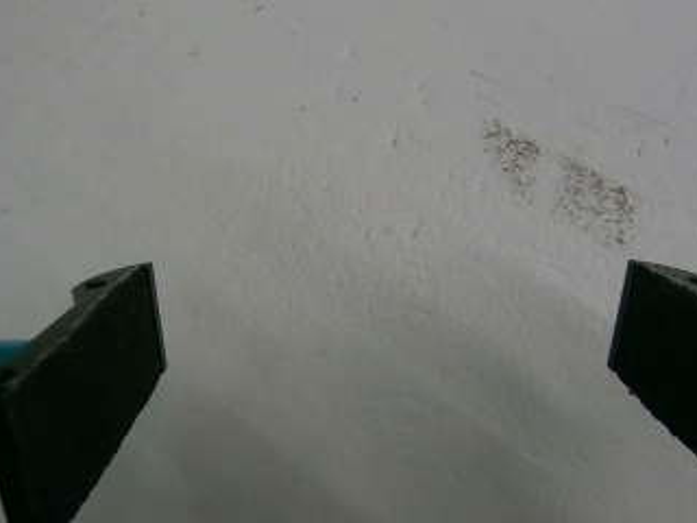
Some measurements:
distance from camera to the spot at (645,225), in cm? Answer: Around 13.9 cm.
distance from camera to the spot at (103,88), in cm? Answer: Around 15.7 cm.
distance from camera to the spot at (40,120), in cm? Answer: Around 15.0 cm.
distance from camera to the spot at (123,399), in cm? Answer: Around 7.9 cm.
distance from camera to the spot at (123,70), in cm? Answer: Around 16.1 cm.
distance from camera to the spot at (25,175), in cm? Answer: Around 14.1 cm.
